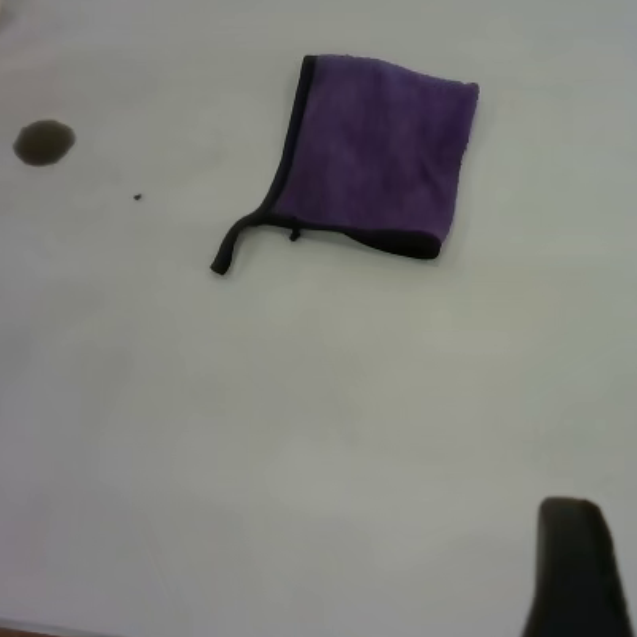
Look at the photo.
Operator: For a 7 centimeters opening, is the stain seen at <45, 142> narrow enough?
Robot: yes
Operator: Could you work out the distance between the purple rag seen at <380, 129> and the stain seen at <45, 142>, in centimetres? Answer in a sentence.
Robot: Going straight from the purple rag seen at <380, 129> to the stain seen at <45, 142> covers 20.3 centimeters.
